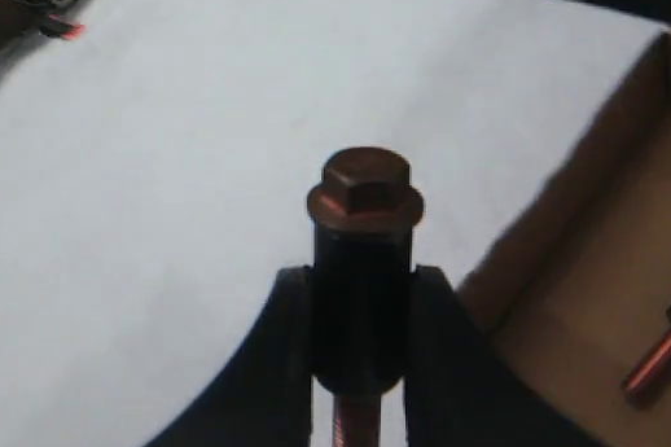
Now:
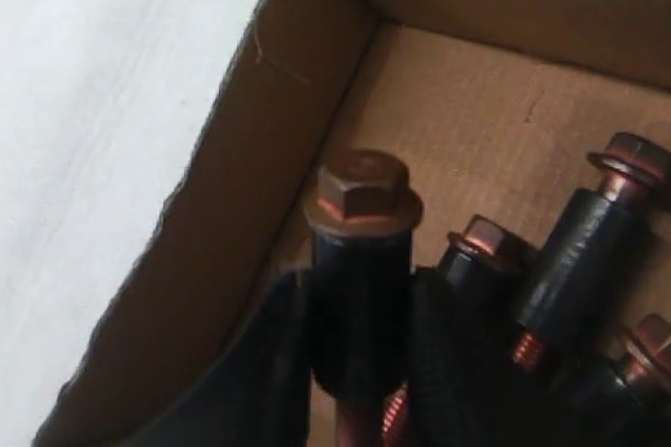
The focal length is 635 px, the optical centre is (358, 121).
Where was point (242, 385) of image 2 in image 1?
on the gripper
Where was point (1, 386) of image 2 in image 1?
hidden
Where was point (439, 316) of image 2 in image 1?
on the gripper
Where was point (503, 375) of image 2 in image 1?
on the gripper
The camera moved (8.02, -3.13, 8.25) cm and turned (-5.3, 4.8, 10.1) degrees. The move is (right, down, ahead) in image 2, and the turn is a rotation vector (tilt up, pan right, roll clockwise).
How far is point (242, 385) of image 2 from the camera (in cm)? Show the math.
Same point in image 1: it moves with the camera, so can't triangulate
Depth by eye ≈ 8.0 cm
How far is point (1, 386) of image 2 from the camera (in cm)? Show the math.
Same point in image 1: hidden, so can't triangulate
Depth by eye ≈ 22.8 cm
